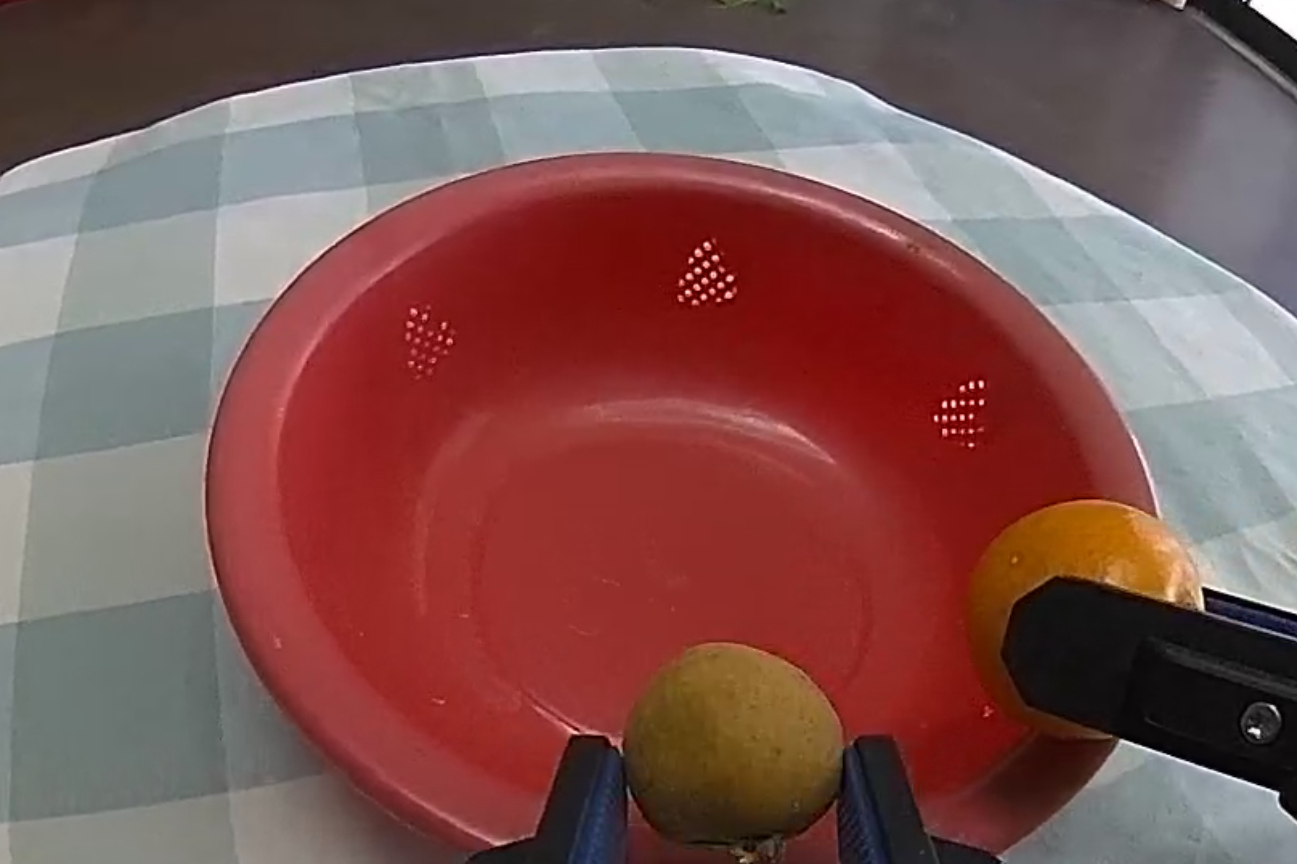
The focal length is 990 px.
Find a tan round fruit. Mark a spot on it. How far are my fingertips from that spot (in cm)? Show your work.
Where the fingertips would meet: pixel (726, 776), depth ≈ 13.1 cm
Tan round fruit: pixel (737, 737), depth ≈ 11.4 cm
Forward = object depth - fingertip depth = 11.4 - 13.1 = -1.7 cm
Right of the fingertips ≈ 0.1 cm
Down from the fingertips ≈ -0.9 cm
Straight-line distance = √(forward² + right² + down²) = √((-1.7)² + 0.1² + (-0.9)²) = 1.9 cm
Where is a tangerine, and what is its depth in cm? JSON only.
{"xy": [1101, 542], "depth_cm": 14.2}
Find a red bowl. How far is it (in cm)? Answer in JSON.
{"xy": [577, 419], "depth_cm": 26.4}
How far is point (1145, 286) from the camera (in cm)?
36.5
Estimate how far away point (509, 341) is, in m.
0.250
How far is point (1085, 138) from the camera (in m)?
1.541
